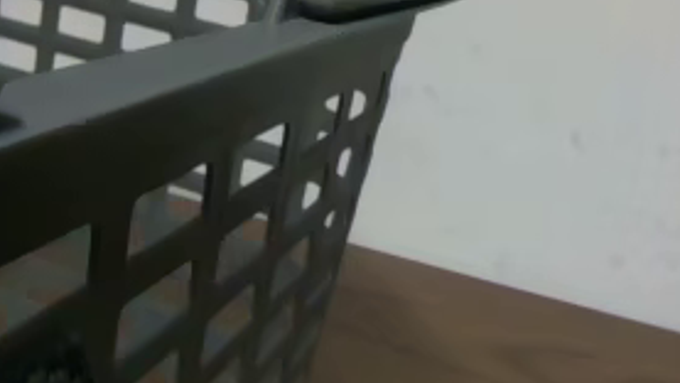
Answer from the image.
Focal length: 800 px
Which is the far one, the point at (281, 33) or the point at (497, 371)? point at (497, 371)
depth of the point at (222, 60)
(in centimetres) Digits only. 13.0
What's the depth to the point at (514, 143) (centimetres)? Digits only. 62.2
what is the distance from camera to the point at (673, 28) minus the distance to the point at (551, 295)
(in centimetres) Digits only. -10.1
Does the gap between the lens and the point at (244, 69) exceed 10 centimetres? yes
